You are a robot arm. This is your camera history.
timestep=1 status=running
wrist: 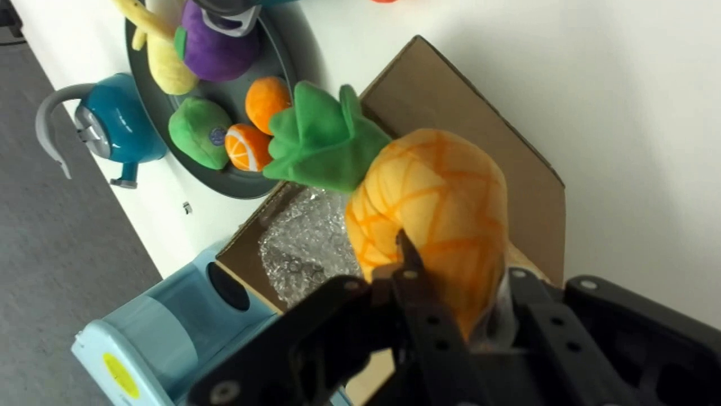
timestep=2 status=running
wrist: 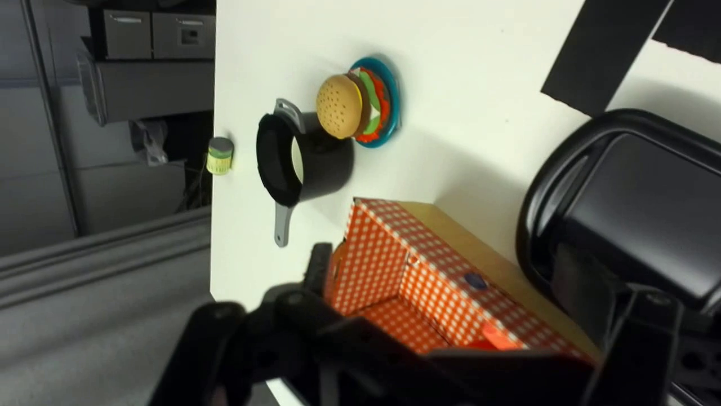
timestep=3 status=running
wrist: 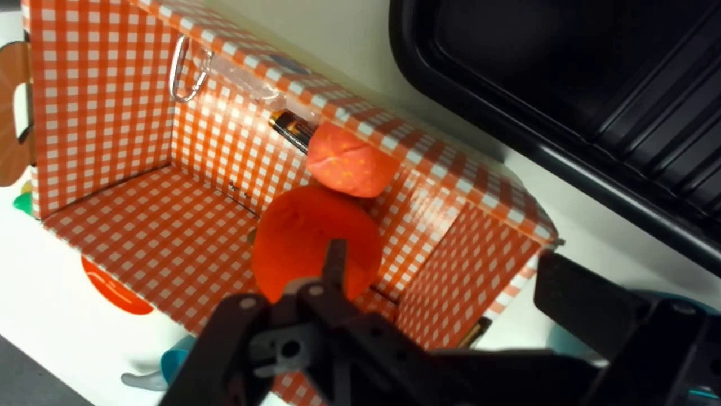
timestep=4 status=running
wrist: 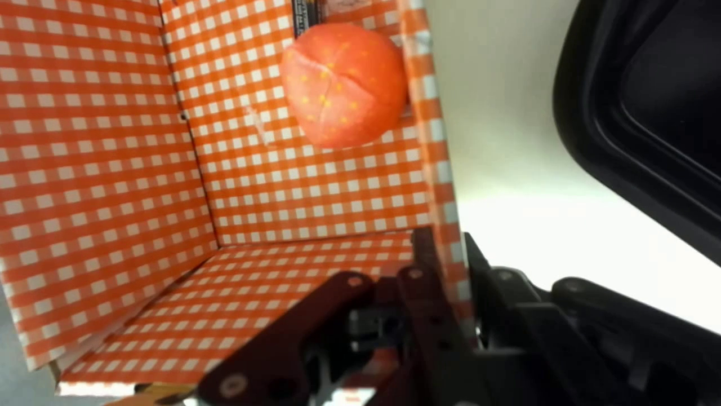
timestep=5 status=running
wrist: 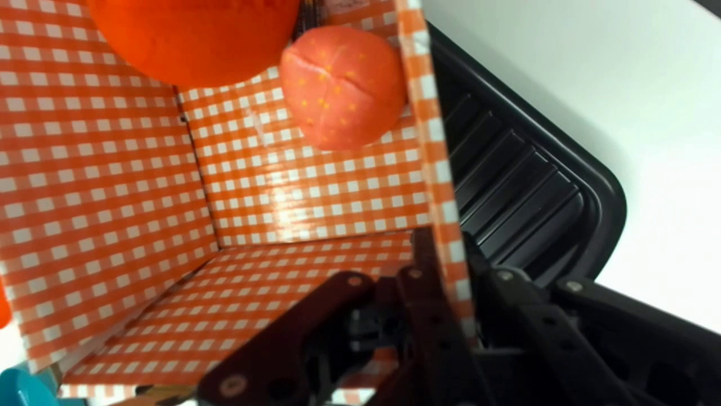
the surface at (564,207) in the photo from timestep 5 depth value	24.7 cm
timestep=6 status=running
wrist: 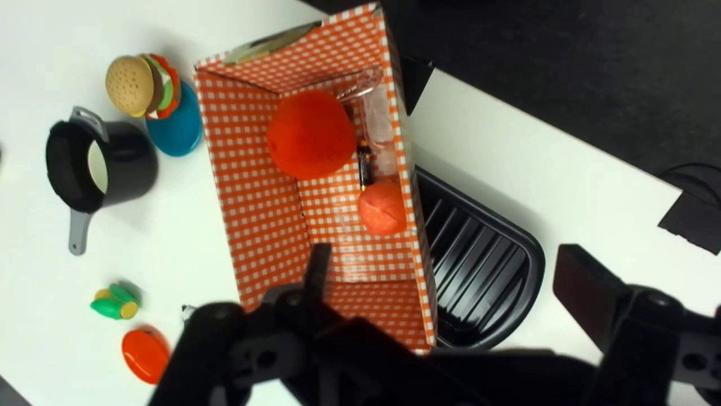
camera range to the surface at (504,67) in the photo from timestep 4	18.2 cm
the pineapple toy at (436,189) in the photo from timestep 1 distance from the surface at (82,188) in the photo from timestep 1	123.3 cm
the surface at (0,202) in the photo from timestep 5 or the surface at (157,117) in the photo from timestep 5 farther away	The surface at (157,117) in the photo from timestep 5
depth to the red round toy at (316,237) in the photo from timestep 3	23.4 cm
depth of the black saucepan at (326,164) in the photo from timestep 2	49.6 cm
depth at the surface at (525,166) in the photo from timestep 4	18.9 cm
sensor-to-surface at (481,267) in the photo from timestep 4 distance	13.3 cm
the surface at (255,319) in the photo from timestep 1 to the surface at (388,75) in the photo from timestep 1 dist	46.5 cm
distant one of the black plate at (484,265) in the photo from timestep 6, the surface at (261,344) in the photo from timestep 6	The black plate at (484,265) in the photo from timestep 6
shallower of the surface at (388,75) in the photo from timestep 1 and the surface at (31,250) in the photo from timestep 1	The surface at (388,75) in the photo from timestep 1
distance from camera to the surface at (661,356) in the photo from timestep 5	9.8 cm
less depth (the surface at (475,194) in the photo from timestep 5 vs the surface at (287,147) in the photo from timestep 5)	The surface at (287,147) in the photo from timestep 5
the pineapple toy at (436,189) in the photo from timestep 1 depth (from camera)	14.3 cm
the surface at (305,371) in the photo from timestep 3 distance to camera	11.9 cm
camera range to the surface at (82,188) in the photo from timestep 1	110.3 cm
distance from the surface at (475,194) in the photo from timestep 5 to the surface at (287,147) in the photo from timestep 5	12.3 cm
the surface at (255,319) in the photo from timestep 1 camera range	59.8 cm
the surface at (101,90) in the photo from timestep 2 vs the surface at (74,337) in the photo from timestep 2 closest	The surface at (74,337) in the photo from timestep 2
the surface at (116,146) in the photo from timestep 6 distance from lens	51.4 cm
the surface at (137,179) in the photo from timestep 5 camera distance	21.5 cm
